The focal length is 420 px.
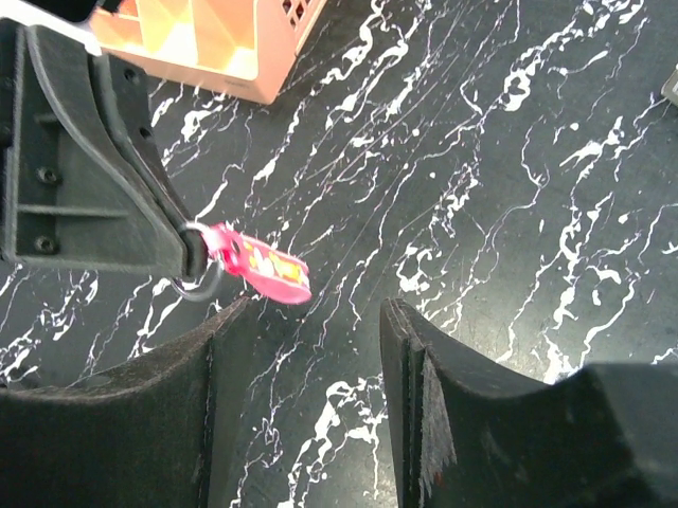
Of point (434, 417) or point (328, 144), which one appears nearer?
point (434, 417)

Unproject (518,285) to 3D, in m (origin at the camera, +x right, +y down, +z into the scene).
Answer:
(0.143, 0.022, 0.332)

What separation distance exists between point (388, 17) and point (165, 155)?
11.44 inches

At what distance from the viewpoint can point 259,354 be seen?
377 mm

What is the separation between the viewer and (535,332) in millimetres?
319

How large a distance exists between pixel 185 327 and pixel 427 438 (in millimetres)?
367

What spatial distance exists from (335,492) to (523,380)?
30.5 cm

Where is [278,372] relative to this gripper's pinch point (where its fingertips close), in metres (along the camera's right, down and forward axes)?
(-0.046, 0.084, 0.218)

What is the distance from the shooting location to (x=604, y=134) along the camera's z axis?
0.347 metres

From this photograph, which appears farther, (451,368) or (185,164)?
(185,164)

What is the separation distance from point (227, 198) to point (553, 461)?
1.395ft

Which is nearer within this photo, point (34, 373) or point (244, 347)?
point (244, 347)

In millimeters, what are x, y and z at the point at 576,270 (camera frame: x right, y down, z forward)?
(185, 10, 323)

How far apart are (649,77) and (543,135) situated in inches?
3.84

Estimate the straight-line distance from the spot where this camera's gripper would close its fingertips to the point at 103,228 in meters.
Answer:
0.097

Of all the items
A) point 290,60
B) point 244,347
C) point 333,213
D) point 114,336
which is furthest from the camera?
point 290,60

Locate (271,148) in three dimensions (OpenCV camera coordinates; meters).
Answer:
(-0.072, -0.115, 0.438)

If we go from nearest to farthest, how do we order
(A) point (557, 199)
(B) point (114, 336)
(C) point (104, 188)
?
(C) point (104, 188) < (A) point (557, 199) < (B) point (114, 336)

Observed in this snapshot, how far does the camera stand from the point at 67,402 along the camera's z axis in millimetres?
42

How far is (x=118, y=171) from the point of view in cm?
16.4

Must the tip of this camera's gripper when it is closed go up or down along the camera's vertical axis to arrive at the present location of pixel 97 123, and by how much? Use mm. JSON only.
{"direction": "up", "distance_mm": 74}

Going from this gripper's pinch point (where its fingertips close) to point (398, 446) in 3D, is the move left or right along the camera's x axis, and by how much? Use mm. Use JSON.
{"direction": "right", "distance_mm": 24}

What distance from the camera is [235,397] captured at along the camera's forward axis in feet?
0.373

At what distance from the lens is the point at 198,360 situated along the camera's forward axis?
0.285 feet

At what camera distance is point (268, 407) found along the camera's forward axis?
36.1 centimetres

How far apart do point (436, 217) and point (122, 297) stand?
332 millimetres

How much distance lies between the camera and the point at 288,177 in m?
0.422
